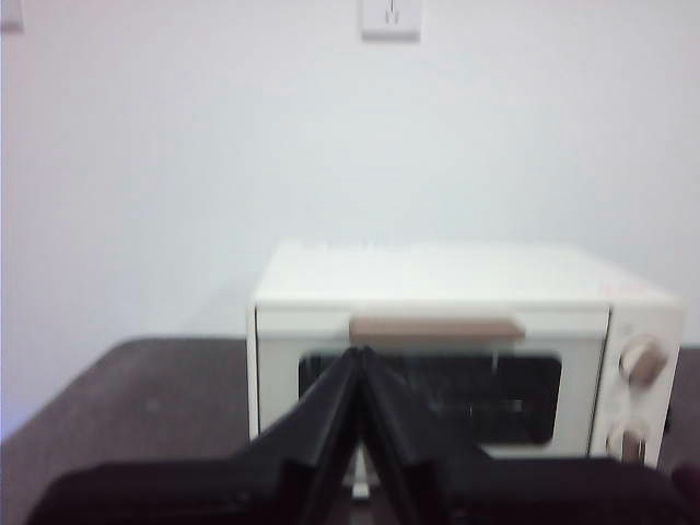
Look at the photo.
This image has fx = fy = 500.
<question>Tell which is farther away: pixel (406, 396) or pixel (30, 364).</question>
<answer>Pixel (30, 364).</answer>
<question>Judging from the image, how far is pixel (30, 364) from pixel (59, 304)?</question>
<answer>12.7 centimetres.</answer>
<question>When you look at this picture and think about how far things are from the camera, which would you say is nearer, pixel (311, 350) or pixel (574, 43)?</question>
<answer>Pixel (311, 350).</answer>
